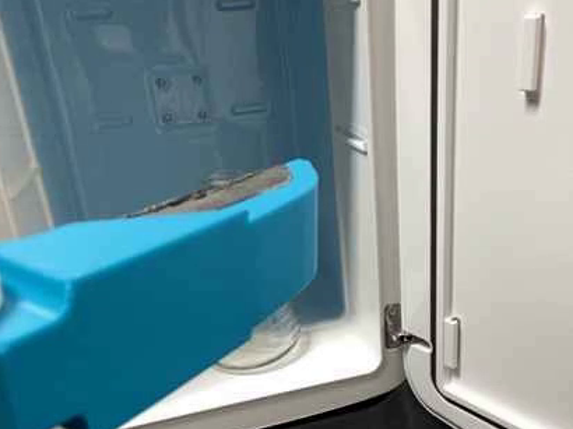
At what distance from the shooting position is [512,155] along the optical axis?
307 millimetres

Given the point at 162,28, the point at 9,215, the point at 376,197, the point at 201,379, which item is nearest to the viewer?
the point at 9,215

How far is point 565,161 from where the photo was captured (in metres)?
0.285

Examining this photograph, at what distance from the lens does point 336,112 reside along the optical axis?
42.4 cm

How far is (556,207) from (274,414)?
235mm

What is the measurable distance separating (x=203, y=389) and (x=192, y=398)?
0.039 ft

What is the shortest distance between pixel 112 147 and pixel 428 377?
1.060ft

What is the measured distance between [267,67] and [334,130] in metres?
0.136

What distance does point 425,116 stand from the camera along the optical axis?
34.2 centimetres

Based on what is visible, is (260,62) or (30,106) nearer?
(30,106)

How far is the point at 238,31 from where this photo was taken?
0.529 meters

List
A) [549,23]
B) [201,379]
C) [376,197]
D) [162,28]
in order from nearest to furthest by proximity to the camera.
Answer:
[549,23]
[376,197]
[201,379]
[162,28]

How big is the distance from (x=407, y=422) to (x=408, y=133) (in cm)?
19.6

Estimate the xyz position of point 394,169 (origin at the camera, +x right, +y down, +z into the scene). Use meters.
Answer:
(0.067, -0.028, 0.374)

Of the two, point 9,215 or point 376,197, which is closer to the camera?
point 9,215

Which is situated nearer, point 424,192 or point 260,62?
point 424,192

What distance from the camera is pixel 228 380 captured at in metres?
0.433

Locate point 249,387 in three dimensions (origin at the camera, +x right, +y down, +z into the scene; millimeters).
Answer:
(-26, 121, 421)

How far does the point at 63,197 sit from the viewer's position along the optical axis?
0.505 meters

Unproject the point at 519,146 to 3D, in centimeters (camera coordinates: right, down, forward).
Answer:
(11.7, -3.4, 30.3)

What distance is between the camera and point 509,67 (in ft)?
0.975

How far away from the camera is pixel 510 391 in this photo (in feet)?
1.134

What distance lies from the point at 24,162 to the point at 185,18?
7.88 inches
